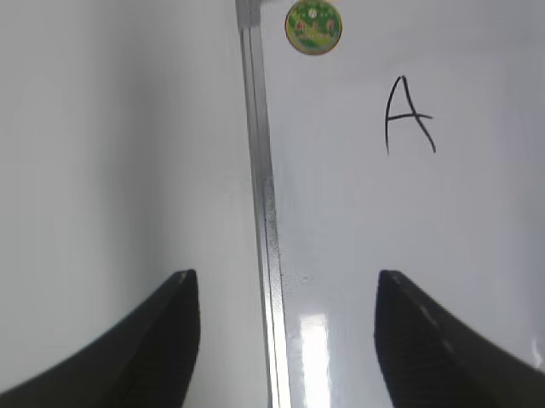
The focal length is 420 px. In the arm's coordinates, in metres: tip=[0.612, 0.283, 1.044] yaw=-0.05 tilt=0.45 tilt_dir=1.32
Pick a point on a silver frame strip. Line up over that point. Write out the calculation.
Silver frame strip: at (271, 306)
Going straight down, the gripper lands at: (248, 244)
Gap right in the picture ≈ 0.021 m
Gap up in the picture ≈ -0.056 m
Picture right, in the arm's axes = (cos(yaw), sin(yaw)) = (cos(-0.05), sin(-0.05)) = (0.999, -0.050)
Picture up, in the arm's axes = (-sin(yaw), cos(yaw)) = (0.050, 0.999)
Move = gap right · picture right + gap up · picture up = 0.021 · (0.999, -0.050) + (-0.056) · (0.050, 0.999) = (0.018, -0.057) m
New position = tip + move = (0.612, 0.283) + (0.018, -0.057) = (0.630, 0.226) m
Length of the move = √(0.018² + (-0.057)²) = 0.060 m
Lined up before the move (within 0.02 m)? 0.060 ≥ 0.02, so no
